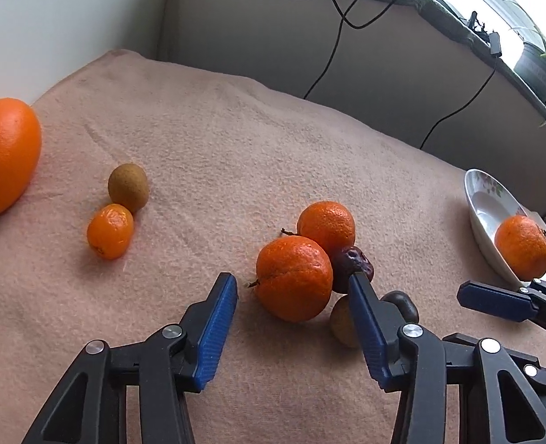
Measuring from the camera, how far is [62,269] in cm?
10.6

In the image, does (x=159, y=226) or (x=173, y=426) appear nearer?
(x=173, y=426)

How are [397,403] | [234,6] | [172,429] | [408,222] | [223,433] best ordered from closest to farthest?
1. [172,429]
2. [223,433]
3. [397,403]
4. [408,222]
5. [234,6]

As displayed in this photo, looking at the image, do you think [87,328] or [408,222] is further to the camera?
[408,222]

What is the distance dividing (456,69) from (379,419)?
48.8 cm

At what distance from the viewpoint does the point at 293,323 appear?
0.427 ft

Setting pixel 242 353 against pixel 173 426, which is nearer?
pixel 173 426

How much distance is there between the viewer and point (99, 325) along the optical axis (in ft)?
0.32

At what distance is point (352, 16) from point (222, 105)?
25.5 centimetres

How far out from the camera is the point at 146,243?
13.2cm

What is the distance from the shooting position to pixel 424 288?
17.1cm

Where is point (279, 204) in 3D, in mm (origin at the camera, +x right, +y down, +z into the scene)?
(4, -11, 177)

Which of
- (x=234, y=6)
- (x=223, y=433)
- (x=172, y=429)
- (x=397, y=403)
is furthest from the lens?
(x=234, y=6)

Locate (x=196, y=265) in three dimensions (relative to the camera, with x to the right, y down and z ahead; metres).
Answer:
(-0.039, 0.022, 0.134)

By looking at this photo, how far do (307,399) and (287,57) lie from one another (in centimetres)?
41.0

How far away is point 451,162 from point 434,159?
0.761 ft

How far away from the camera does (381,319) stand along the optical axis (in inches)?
3.23

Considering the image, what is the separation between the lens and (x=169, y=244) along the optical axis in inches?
5.37

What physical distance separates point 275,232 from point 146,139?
11.2 centimetres

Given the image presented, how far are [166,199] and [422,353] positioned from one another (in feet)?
0.48

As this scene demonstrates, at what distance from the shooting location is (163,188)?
0.16 meters

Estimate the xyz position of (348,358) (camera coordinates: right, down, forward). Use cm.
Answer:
(3.8, 7.1, 12.5)

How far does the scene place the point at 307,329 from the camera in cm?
13.0
